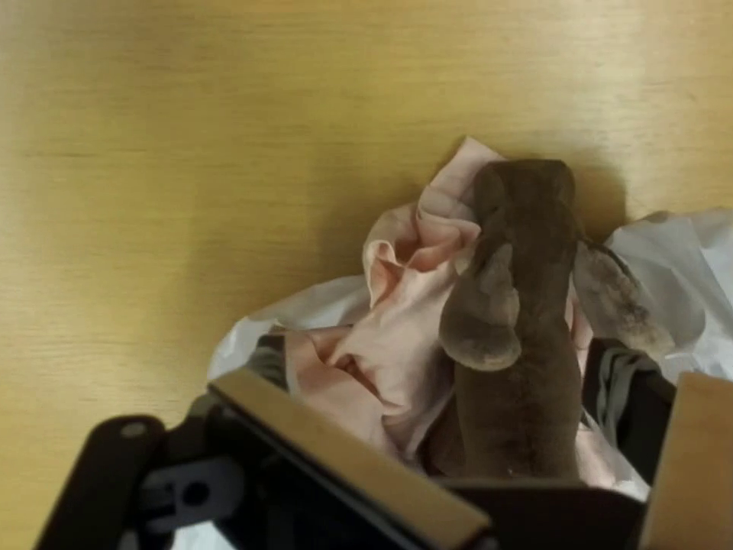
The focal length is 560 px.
Let me check the distance from the spot at pixel column 121, row 461 to the spot at pixel column 339, row 380. (in millimeters) Spell it out.
Two hundred six millimetres

Let me know how far beyond the spot at pixel column 702, row 516 the spot at pixel column 339, row 380 sits along the viewing direction. (in millimeters) Spell it out.
Two hundred thirteen millimetres

Range to the spot at pixel column 539, row 40 in millimeters? Spell it out.
Two hundred seventy-eight millimetres

From the camera's viewpoint, is the spot at pixel column 379, row 422 closer in than the spot at pixel column 121, row 461?
No

